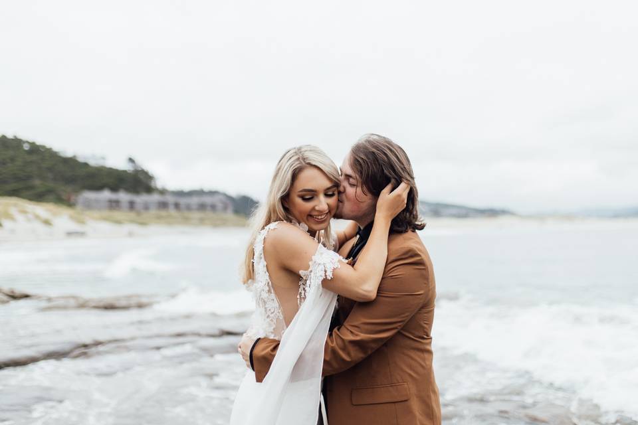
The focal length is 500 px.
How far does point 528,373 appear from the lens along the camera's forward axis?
7.45 m

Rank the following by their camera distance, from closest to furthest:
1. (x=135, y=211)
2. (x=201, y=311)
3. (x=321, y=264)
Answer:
(x=321, y=264), (x=201, y=311), (x=135, y=211)

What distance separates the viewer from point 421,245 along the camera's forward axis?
251cm

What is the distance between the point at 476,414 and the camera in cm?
558

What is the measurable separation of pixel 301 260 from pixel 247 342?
58 centimetres

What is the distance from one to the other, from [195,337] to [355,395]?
23.9 feet

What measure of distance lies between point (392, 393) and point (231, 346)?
6.70 m

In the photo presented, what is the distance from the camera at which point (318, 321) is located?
8.02 ft

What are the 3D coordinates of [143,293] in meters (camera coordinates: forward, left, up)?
(15.51, 5.43, -2.52)

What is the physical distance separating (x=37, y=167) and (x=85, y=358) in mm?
67415

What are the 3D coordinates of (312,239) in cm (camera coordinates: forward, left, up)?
(257, 4, -14)

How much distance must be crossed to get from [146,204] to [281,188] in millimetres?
79123

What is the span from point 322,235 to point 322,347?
3.05 ft

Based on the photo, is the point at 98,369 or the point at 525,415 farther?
the point at 98,369

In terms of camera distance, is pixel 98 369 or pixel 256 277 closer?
pixel 256 277

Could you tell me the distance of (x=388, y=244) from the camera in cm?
257

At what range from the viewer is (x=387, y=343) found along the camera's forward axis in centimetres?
248

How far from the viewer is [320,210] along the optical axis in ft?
8.86

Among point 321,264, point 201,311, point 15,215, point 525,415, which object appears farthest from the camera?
point 15,215

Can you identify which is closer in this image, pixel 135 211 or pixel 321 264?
pixel 321 264

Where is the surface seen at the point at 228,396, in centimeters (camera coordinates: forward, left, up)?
(622, 112, -229)

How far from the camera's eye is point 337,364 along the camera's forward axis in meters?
2.38

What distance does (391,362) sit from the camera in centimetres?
246
